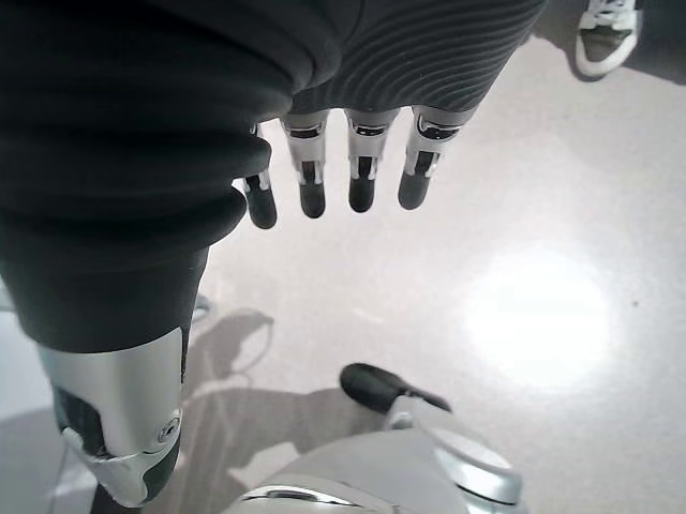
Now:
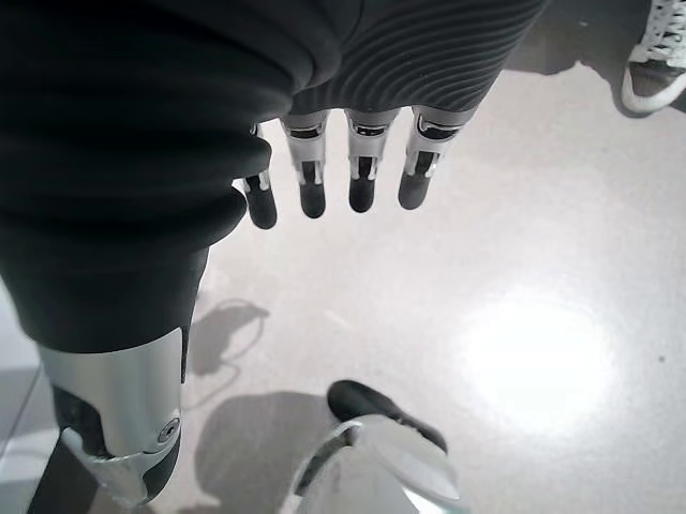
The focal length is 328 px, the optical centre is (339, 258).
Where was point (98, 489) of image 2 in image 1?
hidden
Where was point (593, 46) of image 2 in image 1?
[544, 16]
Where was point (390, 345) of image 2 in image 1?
[391, 326]
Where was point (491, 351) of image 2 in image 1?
[482, 319]
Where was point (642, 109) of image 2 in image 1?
[596, 73]
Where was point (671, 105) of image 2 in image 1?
[622, 65]
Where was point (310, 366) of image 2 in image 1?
[321, 356]
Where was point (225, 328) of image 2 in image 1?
[235, 337]
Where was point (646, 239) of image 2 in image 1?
[611, 196]
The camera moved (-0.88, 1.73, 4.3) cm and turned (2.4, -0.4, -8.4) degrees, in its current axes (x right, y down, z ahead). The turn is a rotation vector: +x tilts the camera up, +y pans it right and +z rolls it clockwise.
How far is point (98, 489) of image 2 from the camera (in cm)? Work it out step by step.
Same point in image 1: hidden, so can't triangulate
Estimated depth ≈ 54.7 cm
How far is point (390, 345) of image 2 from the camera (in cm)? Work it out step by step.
Same point in image 1: (391, 326)
Lens distortion: small
Corrected for the turn = (391, 326) rotated by (-2.4, 0.4, 8.4) degrees = (382, 348)
Disparity in x = 382 − 390 = -8 px, too small to triangulate
Estimated depth ≈ 56.0 cm
